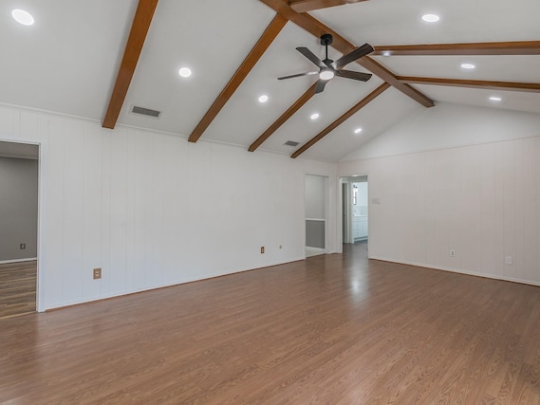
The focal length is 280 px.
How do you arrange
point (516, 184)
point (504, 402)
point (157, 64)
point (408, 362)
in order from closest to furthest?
point (504, 402)
point (408, 362)
point (157, 64)
point (516, 184)

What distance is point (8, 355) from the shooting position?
2.52m

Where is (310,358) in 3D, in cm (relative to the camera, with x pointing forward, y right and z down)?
(244, 35, 135)

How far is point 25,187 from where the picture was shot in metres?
6.52

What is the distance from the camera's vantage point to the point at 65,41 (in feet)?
9.15

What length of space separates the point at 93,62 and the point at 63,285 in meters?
2.77

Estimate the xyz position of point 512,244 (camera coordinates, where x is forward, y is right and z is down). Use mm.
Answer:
(4805, 4143, 712)

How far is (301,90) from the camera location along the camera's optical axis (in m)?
4.41

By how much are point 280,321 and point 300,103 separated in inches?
130

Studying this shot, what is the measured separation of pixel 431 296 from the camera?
4.07 m

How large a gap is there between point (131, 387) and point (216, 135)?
3.86 metres

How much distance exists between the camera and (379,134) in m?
6.66

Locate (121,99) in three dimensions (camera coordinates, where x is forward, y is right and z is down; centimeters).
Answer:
(348, -181, -126)

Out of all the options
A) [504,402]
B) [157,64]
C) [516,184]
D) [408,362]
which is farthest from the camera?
[516,184]

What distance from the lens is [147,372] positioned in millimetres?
2264

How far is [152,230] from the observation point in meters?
4.42

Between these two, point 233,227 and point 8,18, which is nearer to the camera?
point 8,18

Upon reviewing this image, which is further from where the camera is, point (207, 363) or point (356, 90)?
point (356, 90)

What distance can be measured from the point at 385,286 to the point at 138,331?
11.8 feet

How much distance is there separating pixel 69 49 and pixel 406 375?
14.1ft

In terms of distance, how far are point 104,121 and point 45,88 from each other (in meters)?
0.72

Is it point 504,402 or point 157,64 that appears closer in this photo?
point 504,402

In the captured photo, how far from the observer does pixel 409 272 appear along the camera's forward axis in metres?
5.47
